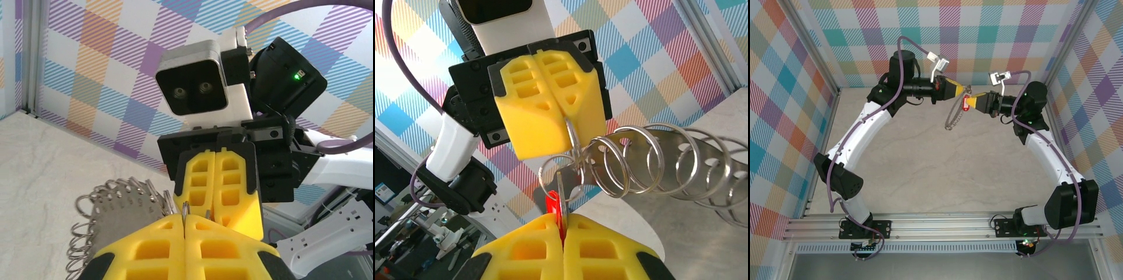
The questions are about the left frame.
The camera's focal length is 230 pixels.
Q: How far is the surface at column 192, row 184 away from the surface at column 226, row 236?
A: approx 7.6 cm
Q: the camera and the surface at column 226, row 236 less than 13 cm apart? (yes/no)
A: Yes.
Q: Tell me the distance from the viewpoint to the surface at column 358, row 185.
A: Roughly 30.6 cm.
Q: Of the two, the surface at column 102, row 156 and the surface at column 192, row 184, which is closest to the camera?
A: The surface at column 192, row 184 is closer to the camera.
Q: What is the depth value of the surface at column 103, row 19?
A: It's about 57.9 cm away.
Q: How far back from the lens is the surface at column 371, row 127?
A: About 62.2 cm from the camera.
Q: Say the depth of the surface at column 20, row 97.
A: The depth is 69.3 cm.
